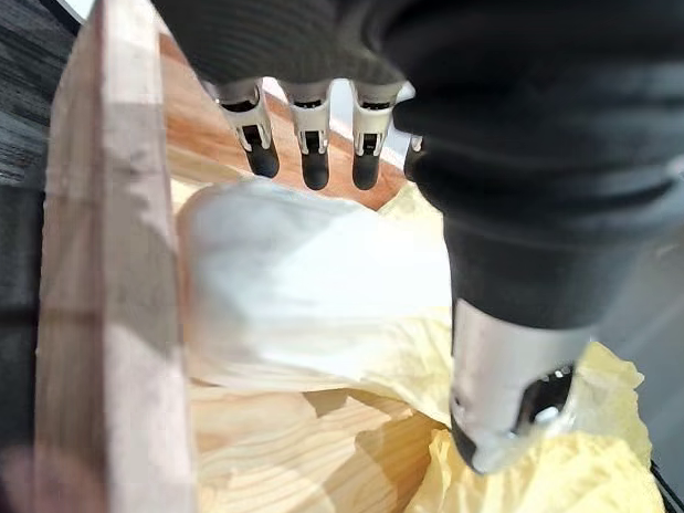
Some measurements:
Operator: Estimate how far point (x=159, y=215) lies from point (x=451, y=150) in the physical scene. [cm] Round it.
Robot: Somewhere around 7 cm.
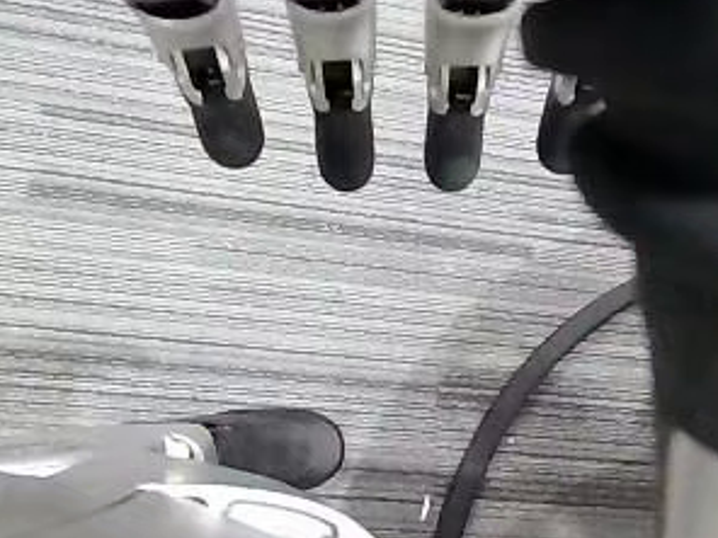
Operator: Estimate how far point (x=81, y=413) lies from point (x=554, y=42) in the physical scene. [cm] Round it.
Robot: Somewhere around 54 cm.
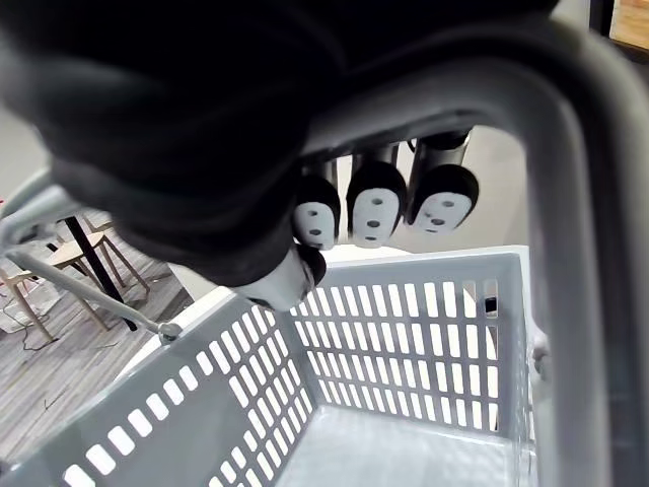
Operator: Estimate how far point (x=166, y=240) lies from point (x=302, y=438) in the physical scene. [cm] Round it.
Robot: Somewhere around 33 cm.
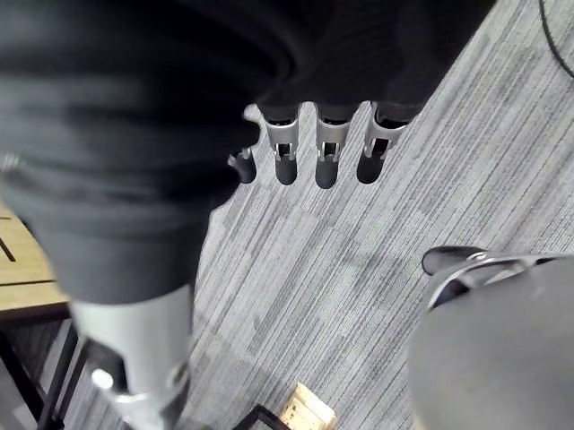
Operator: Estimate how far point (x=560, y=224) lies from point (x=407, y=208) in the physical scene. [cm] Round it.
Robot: Somewhere around 25 cm.
